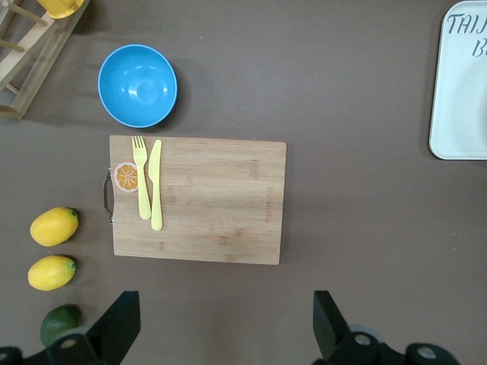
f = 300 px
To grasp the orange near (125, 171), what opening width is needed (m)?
Looks like 0.045 m.
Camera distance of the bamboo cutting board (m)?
That's 0.547 m.
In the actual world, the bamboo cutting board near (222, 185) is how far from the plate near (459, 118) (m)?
About 0.443 m, straight-line.
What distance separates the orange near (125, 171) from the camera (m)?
0.543 m from the camera.
